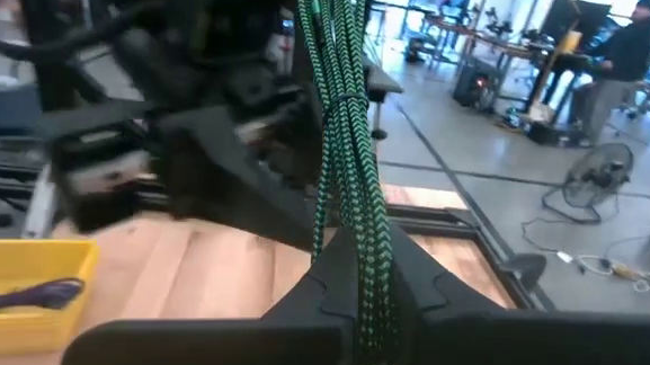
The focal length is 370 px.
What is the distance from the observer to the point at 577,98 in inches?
159.71

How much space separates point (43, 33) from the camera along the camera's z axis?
47.6 centimetres

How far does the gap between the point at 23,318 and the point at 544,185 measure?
3.552 metres

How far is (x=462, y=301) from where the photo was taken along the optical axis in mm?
64

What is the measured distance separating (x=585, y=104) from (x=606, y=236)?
6.944ft

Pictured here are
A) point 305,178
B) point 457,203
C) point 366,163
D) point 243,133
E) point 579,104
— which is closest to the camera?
point 366,163

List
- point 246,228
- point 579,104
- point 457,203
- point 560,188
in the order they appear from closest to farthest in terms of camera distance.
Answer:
point 246,228, point 457,203, point 560,188, point 579,104

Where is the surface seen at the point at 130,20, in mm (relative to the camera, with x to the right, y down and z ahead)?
(-105, -87, 195)

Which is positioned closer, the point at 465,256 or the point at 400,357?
the point at 400,357

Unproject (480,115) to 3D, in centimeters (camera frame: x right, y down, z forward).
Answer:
(199.3, -86.0, 464.5)

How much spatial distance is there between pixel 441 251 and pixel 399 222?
0.093 m

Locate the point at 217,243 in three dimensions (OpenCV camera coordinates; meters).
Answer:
(-0.171, 0.098, 0.585)

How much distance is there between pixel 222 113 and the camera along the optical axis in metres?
0.163

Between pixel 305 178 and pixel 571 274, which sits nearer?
pixel 305 178

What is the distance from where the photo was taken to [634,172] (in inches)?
147.56

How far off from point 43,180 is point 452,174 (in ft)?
9.512

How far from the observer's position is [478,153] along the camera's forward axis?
3529 millimetres

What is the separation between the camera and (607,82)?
150.21 inches

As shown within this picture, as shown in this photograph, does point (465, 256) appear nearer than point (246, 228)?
No

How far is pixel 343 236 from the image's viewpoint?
0.096 metres

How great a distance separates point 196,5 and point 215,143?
2.60 inches

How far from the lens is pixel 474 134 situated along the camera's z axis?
400.3 cm

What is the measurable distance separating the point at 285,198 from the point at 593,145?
5.101 m
